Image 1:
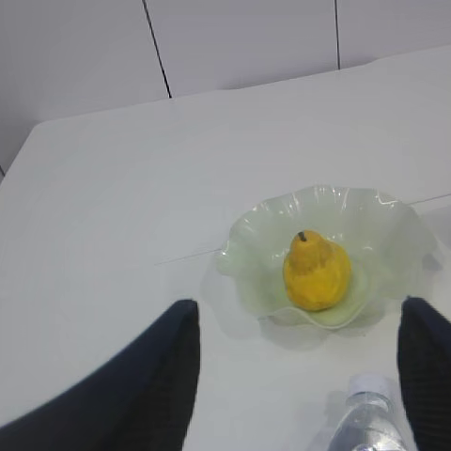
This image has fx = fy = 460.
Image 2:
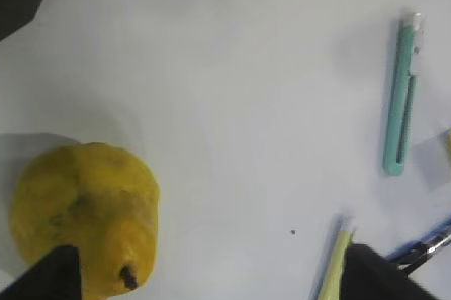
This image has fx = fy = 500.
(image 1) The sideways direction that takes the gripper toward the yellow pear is right.
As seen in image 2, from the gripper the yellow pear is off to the left.
